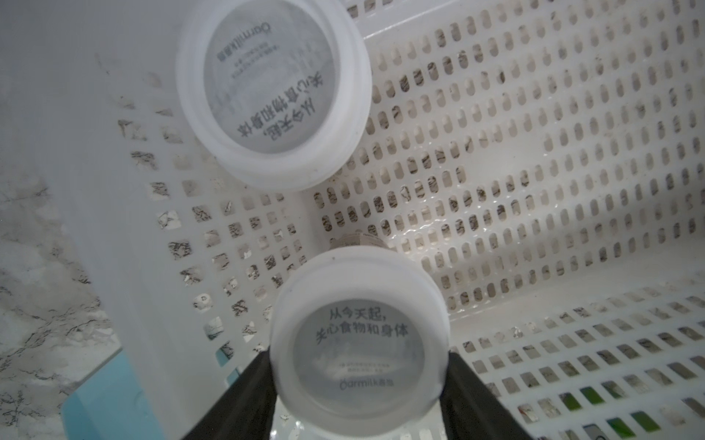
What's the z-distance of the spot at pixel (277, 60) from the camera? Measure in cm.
8.5cm.
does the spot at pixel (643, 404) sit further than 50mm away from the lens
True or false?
True.
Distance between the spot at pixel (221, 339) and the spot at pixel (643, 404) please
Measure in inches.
7.5in.
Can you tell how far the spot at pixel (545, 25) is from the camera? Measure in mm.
149mm.
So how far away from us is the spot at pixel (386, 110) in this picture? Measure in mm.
159mm.
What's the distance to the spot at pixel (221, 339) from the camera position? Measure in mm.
100mm.
